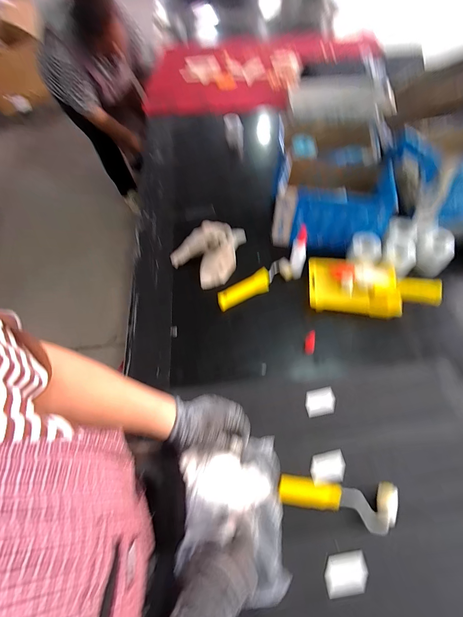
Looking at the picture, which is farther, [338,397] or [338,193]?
[338,193]

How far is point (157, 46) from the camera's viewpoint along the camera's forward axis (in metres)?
1.52

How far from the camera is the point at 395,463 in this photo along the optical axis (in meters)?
0.45

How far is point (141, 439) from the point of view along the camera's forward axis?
20.47 inches

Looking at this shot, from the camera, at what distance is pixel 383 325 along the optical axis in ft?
2.06

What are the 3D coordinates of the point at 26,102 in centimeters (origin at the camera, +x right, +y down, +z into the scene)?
(-121.6, -122.4, 166.4)

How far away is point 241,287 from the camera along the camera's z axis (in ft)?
2.22

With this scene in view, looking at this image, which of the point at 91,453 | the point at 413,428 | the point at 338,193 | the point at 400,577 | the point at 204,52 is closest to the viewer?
the point at 91,453

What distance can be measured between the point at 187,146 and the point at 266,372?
1.03 metres

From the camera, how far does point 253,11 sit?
5.037 feet

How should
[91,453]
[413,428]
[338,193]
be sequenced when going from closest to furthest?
[91,453] < [413,428] < [338,193]

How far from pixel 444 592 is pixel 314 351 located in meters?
0.39

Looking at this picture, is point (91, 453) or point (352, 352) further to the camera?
point (352, 352)

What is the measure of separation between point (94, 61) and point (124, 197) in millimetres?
774

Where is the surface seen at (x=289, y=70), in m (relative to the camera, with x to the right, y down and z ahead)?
(0.261, -1.063, 1.252)

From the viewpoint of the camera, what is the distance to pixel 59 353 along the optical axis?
0.36 meters

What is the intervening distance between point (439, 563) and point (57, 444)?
524 mm

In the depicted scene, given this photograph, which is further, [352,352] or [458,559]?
[352,352]

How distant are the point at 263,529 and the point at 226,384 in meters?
0.24

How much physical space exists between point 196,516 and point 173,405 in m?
0.16

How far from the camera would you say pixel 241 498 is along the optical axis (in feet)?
1.48

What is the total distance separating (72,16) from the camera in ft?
3.54

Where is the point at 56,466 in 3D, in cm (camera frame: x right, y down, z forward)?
(-14.2, 12.8, 22.7)
